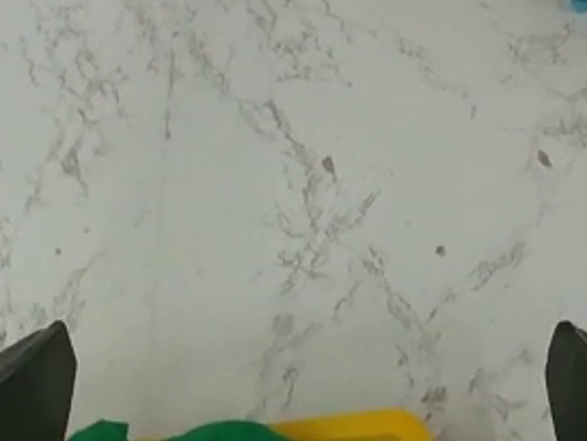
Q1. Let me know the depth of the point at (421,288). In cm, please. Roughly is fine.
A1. It's 46 centimeters away.

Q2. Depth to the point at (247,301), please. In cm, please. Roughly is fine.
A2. About 49 centimeters from the camera.

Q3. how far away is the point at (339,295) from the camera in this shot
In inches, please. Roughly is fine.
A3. Its depth is about 19 inches.

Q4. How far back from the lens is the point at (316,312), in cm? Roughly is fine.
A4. Approximately 47 centimeters.

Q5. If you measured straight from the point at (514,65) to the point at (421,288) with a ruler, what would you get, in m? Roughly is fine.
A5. Looks like 0.16 meters.

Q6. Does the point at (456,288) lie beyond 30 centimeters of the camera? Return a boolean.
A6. true

